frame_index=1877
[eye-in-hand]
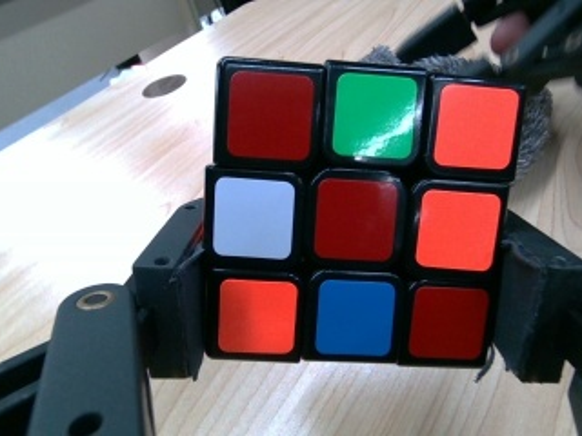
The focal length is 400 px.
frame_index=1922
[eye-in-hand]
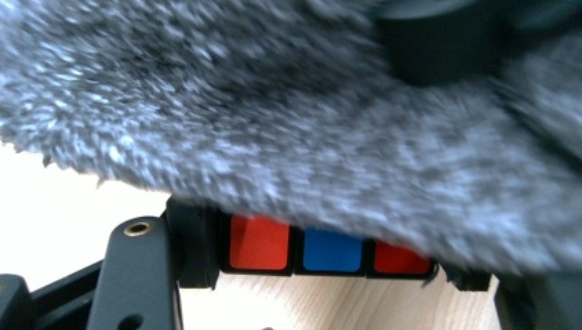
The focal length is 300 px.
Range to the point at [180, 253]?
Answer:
About 0.080 m.
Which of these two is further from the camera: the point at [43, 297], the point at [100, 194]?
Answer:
The point at [100, 194] lies farther out.
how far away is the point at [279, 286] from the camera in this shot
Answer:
Approximately 0.143 m.
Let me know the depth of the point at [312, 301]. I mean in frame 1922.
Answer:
Estimated at 0.136 m.
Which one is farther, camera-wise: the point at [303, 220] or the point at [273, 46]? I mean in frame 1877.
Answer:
Farther: the point at [273, 46]
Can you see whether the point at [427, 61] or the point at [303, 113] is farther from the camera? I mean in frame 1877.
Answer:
The point at [427, 61], by depth.
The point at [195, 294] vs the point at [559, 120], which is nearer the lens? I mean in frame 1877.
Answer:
The point at [195, 294] is in front.
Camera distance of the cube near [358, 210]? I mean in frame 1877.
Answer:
About 0.078 m from the camera.
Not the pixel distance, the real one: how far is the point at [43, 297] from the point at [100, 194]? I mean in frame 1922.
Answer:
Around 0.148 m.
